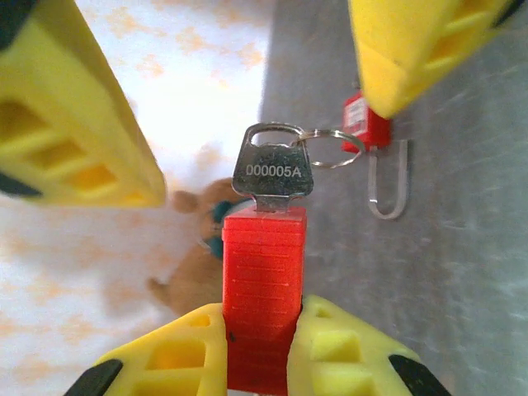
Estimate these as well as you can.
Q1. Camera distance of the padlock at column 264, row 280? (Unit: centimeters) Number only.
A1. 8.2

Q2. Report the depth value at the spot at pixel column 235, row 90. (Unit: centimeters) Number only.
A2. 65.6

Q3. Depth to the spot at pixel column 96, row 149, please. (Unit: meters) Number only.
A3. 0.065

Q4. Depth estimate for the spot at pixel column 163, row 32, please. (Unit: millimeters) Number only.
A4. 614

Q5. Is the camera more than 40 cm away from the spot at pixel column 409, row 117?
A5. No

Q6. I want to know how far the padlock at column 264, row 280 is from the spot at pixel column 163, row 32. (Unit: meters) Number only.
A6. 0.656

